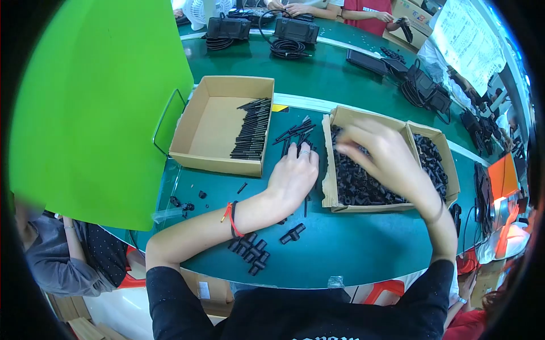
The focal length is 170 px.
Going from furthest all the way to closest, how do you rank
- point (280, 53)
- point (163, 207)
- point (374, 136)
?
point (280, 53)
point (163, 207)
point (374, 136)

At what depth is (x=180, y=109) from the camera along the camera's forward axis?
1.191 feet

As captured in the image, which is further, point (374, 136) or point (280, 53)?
point (280, 53)

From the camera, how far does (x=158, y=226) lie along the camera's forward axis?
0.283 meters

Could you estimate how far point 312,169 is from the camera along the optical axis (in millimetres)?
271

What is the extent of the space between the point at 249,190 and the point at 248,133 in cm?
12.3

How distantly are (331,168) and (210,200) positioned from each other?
23.4 cm

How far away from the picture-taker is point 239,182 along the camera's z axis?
33.2 centimetres

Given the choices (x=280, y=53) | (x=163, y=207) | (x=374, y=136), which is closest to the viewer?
(x=374, y=136)

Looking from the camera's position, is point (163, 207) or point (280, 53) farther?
point (280, 53)

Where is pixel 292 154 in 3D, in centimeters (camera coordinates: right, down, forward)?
(2.9, -2.0, 29.9)

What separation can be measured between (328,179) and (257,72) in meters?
0.538

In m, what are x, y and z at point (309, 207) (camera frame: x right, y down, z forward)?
(0.064, 0.079, 0.320)

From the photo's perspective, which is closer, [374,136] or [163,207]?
[374,136]

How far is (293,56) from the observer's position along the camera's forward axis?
0.495m

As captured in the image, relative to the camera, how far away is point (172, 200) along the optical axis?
29.7 centimetres

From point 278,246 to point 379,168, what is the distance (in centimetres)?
21.3

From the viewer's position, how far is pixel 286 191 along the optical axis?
0.252 m

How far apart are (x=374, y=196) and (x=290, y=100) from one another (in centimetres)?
29.7

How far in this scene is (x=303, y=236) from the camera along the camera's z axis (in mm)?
301

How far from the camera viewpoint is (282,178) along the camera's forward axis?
0.856 ft

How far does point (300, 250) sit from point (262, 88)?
0.379 metres

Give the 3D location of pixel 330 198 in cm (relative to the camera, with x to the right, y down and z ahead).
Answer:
(9.0, 5.3, 27.5)
